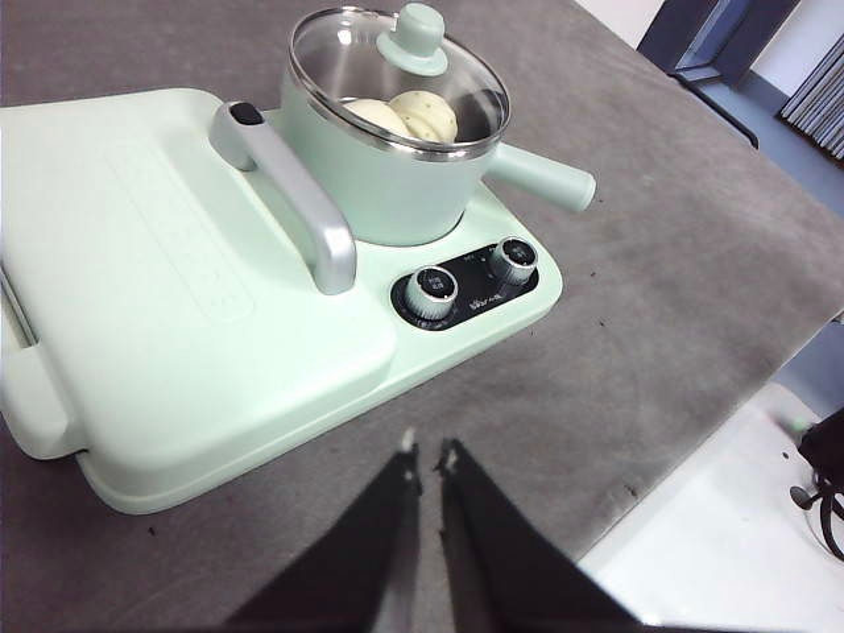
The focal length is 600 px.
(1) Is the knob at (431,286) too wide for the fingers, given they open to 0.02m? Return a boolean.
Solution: True
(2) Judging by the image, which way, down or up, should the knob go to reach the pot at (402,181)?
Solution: Up.
